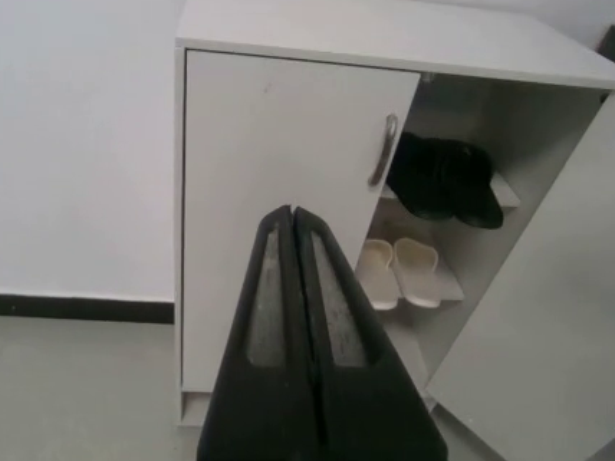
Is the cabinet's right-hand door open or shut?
The right-hand door of the cabinet is open.
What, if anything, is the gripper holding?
The gripper is not holding anything.
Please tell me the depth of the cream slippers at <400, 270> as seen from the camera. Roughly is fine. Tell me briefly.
It's 91 centimeters away.
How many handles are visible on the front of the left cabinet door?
One handle
